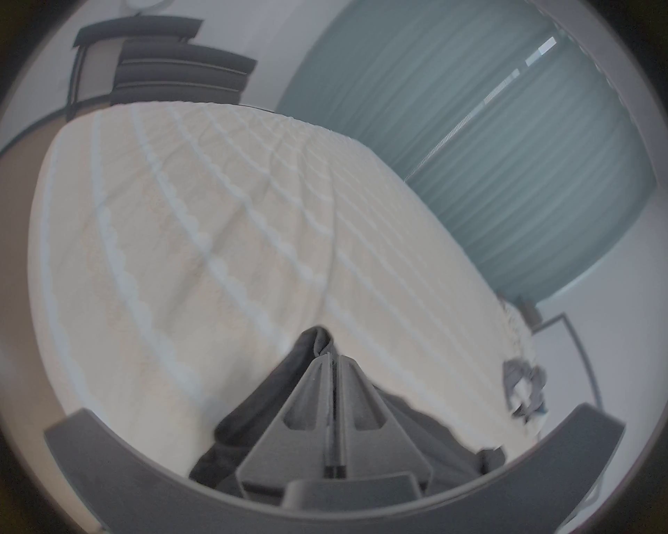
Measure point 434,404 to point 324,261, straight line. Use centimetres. 25.8cm.
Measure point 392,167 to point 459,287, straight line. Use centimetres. 127.6cm.
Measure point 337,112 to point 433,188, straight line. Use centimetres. 116.7cm.
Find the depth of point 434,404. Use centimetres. 19.8cm.
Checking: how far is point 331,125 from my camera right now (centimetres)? 152.0cm.
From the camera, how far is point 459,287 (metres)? 0.544m.
